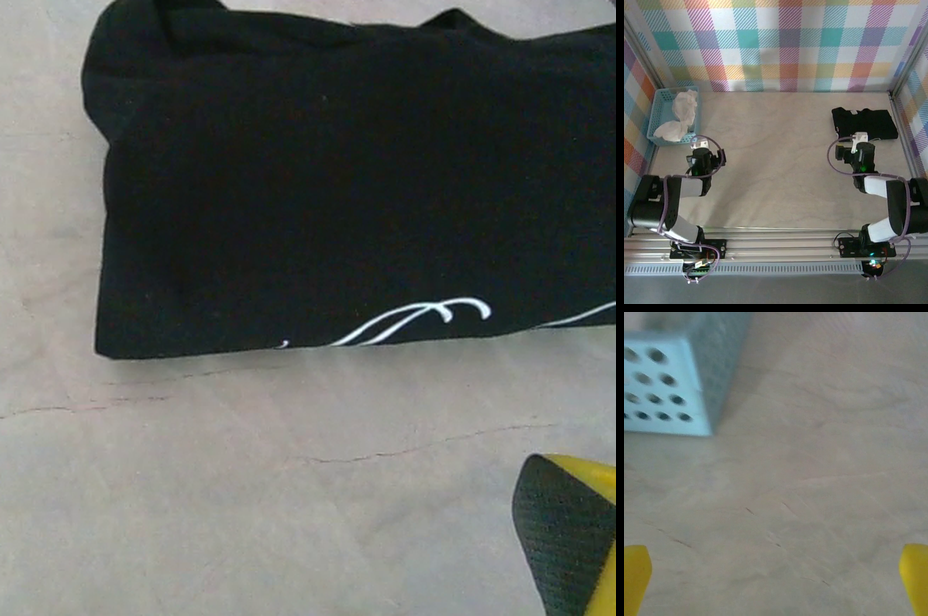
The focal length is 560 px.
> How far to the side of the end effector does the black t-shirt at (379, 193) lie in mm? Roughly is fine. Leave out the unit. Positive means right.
+43
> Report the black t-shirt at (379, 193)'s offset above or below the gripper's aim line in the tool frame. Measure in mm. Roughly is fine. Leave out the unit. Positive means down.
-22
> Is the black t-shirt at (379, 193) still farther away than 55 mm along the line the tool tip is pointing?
yes
